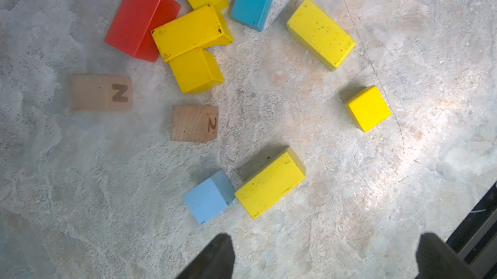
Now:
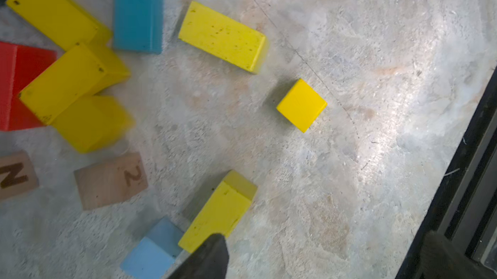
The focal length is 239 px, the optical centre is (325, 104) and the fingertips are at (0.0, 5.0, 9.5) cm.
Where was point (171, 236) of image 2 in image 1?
[226, 186]
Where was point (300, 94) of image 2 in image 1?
[370, 99]
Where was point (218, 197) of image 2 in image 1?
[279, 164]
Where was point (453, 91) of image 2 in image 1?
out of view
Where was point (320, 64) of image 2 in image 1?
[387, 79]
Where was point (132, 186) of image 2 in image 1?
[210, 132]
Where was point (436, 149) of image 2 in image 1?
[469, 185]
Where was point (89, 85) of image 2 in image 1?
[207, 40]
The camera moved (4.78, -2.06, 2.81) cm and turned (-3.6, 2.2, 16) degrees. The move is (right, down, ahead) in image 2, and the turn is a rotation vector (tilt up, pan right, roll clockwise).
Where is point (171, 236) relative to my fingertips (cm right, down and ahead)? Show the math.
Same point in image 1: (226, 186)
Lens distortion: small
Corrected for the turn = (226, 186) rotated by (3.6, -2.2, -16) degrees = (242, 196)
Shift in x = 242 - 171 = 71 px
Pixels from centre = 242 - 325 = -83 px
Depth = (focal length · move right - pixels from centre · move ahead) / shift = (239 · 4.78 - (-83) · 2.81) / 71 = (1142.42 - (-233.23)) / 71 = 1375.65 / 71 = 19.4 cm
Right of the camera ≈ -12.6 cm
Down from the camera ≈ 10.1 cm
Offset = (right, down, depth) - fingertips = (-12.6, 10.1, 19.4) - (0.0, 5.0, 9.5) = (-12.6, 5.1, 9.9) cm
Between the fingers? no
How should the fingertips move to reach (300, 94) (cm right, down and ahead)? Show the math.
Same point in image 1: (370, 99)
Lens distortion: small
Corrected for the turn = (370, 99) rotated by (3.6, -2.2, -16) degrees = (356, 73)
Shift in x = 356 - 300 = 56 px
Pixels from centre = 356 - 325 = 31 px
Depth = (focal length · move right - pixels from centre · move ahead) / shift = (239 · 4.78 - 31 · 2.81) / 56 = (1142.42 - 87.11) / 56 = 1055.31 / 56 = 18.8 cm
Right of the camera = (x - centre x) · depth / focal length = (300 - 325) · 18.8 / 239 = -2.0 cm
Down from the camera = (y - centre y) · depth / focal length = (94 - 104) · 18.8 / 239 = -0.8 cm
Offset = (right, down, depth) - fingertips = (-2.0, -0.8, 18.8) - (0.0, 5.0, 9.5) = (-2.0, -5.8, 9.3) cm
Between the fingers? no
